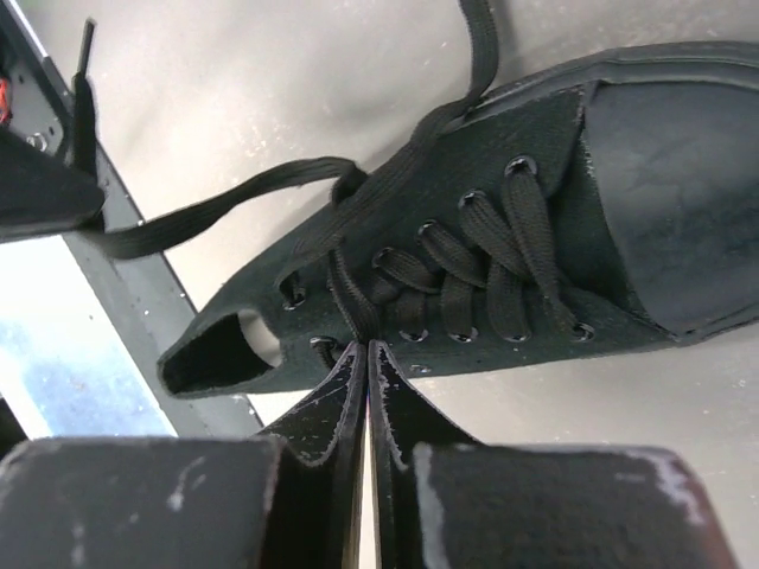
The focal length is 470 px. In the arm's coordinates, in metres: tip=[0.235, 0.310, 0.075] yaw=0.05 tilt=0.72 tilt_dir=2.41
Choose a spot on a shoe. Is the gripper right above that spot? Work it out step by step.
Shoe: at (565, 213)
Spot straight below the gripper: (448, 288)
Gap right in the picture: about 0.049 m
Gap up in the picture: about 0.049 m
Picture right, in the arm's axes = (cos(yaw), sin(yaw)) = (cos(0.05), sin(0.05)) = (0.999, 0.050)
Picture up, in the arm's axes = (-sin(yaw), cos(yaw)) = (-0.050, 0.999)
Move = gap right * picture right + gap up * picture up = 0.049 * (0.999, 0.050) + 0.049 * (-0.050, 0.999) = (0.047, 0.051) m
Target = tip + move = (0.235, 0.310) + (0.047, 0.051) = (0.282, 0.361) m
Length of the move = sqrt(0.047^2 + 0.051^2) = 0.069 m
Lined up (within 0.02 m)? 0.069 >= 0.02, so no
